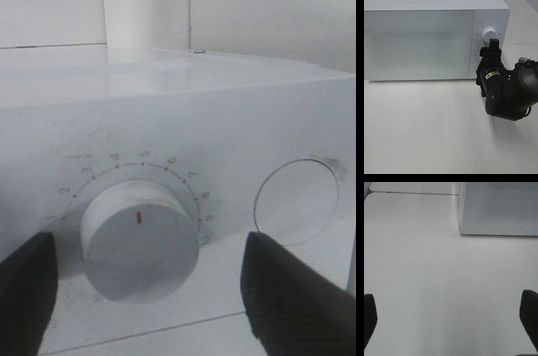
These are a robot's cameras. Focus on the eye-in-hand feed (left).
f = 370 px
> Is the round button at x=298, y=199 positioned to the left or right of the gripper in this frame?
right
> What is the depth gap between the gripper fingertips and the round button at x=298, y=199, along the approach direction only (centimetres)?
2.4
